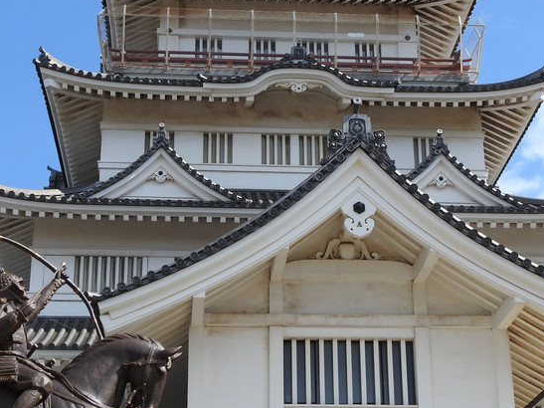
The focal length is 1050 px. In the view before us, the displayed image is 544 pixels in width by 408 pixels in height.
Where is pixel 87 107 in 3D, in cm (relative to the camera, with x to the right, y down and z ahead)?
(-435, -226, 2473)

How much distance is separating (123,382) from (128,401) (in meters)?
0.17

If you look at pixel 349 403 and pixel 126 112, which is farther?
pixel 126 112

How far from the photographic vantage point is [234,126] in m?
24.5

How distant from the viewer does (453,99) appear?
2450 centimetres

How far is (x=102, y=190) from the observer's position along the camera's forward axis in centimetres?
2178

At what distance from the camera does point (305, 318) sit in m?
15.1

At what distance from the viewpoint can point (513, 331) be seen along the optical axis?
15.5m

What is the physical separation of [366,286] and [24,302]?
7.49m

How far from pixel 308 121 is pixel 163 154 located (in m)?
3.98

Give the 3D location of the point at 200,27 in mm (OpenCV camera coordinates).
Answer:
(-1815, -4478, 26621)

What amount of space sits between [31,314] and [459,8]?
20759 millimetres

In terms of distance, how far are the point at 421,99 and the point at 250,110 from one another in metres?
3.99

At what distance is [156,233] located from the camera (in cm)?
2192

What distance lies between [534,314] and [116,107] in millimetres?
12542

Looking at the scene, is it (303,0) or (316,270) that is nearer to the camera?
(316,270)

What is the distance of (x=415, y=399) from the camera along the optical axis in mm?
15004

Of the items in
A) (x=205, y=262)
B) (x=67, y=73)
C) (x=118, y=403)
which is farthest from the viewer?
(x=67, y=73)

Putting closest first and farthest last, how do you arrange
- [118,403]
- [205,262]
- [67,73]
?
[118,403], [205,262], [67,73]

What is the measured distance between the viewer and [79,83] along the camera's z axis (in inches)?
936

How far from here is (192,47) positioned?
26532 mm

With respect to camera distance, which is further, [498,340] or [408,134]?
[408,134]

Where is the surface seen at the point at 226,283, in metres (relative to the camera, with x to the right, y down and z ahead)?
(-0.64, 1.11, 14.71)
